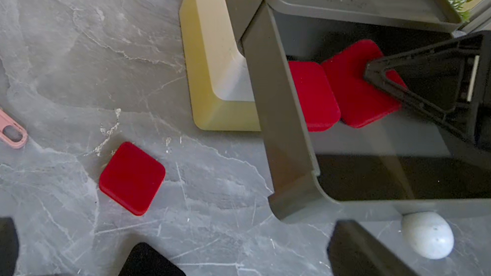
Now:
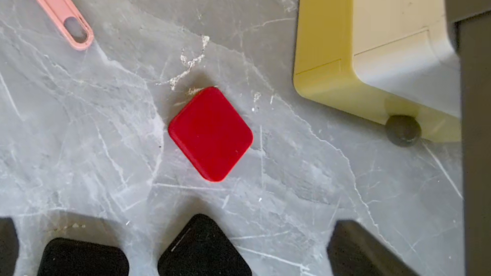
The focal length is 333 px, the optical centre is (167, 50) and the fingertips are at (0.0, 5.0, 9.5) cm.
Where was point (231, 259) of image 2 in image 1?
[166, 269]
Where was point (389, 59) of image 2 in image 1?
[225, 77]
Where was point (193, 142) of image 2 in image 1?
[119, 189]
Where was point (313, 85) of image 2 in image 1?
[206, 117]
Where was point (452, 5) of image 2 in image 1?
[234, 30]
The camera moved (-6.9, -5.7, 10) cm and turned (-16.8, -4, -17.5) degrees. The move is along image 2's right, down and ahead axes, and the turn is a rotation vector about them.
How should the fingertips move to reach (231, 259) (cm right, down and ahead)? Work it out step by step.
Same point in image 1: (166, 269)
Lens distortion: small
Corrected for the turn = (166, 269) rotated by (16.8, 4, 17.5) degrees = (144, 144)
Parallax in y = 144 - 259 = -115 px
Pixels from centre = 144 - 50 = 94 px
Depth = (focal length * move down - pixels from centre * move ahead) / parallax = (333 * (-5.7) - 94 * 10) / (-115) = (-1898.1 - 940) / (-115) = -2838.1 / (-115) = 24.7 cm
Right of the camera ≈ 4.7 cm
Down from the camera ≈ 14.6 cm
Offset = (right, down, depth) - fingertips = (4.7, 14.6, 24.7) - (0.0, 5.0, 9.5) = (4.7, 9.6, 15.2) cm
Is that point where the fingertips would close? no
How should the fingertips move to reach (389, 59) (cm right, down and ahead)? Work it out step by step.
Same point in image 1: (225, 77)
Lens distortion: small
Corrected for the turn = (225, 77) rotated by (16.8, 4, 17.5) degrees = (254, 0)
Parallax in x = 254 - 389 = -135 px
Pixels from centre = 254 - 167 = 87 px
Depth = (focal length * move right - pixels from centre * move ahead) / parallax = (333 * (-6.9) - 87 * 10) / (-135) = (-2297.7 - 870) / (-135) = -3167.7 / (-135) = 23.5 cm
Right of the camera = (x - centre x) * depth / focal length = (389 - 167) * 23.5 / 333 = 15.7 cm
Down from the camera = (y - centre y) * depth / focal length = (59 - 50) * 23.5 / 333 = 0.6 cm
Offset = (right, down, depth) - fingertips = (15.7, 0.6, 23.5) - (0.0, 5.0, 9.5) = (15.7, -4.4, 14.0) cm
Is that point where the fingertips would close? no
